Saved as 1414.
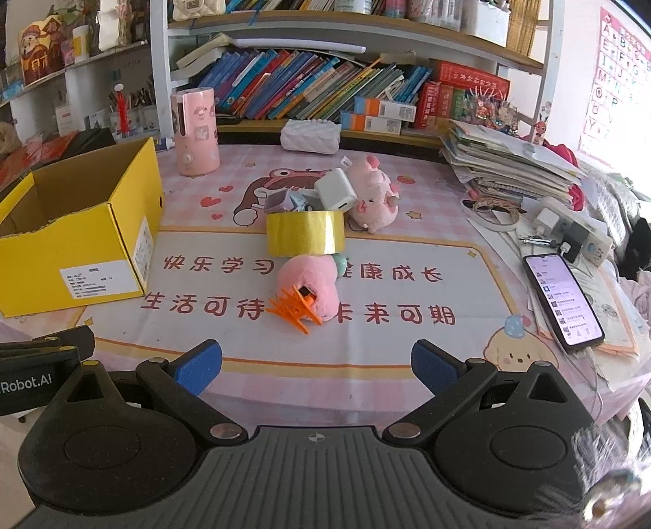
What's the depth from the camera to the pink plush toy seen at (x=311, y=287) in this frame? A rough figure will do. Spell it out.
twenty-six centimetres
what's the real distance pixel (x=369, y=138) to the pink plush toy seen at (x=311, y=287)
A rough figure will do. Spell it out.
fifty-three centimetres
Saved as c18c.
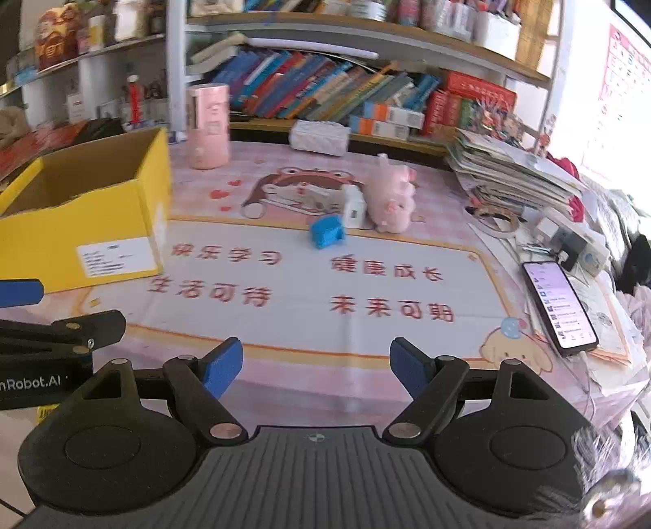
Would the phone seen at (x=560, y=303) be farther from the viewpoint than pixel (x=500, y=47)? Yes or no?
no
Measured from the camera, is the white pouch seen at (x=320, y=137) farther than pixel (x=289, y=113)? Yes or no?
no
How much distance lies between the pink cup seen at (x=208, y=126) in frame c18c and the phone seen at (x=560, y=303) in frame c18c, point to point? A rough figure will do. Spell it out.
sixty-three centimetres
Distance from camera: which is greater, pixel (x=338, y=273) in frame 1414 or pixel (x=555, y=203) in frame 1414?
pixel (x=555, y=203) in frame 1414
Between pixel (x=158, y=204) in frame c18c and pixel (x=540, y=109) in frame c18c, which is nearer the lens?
pixel (x=158, y=204) in frame c18c
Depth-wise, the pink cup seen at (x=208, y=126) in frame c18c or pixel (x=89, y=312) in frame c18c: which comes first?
pixel (x=89, y=312) in frame c18c
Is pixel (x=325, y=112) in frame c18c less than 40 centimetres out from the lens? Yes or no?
no
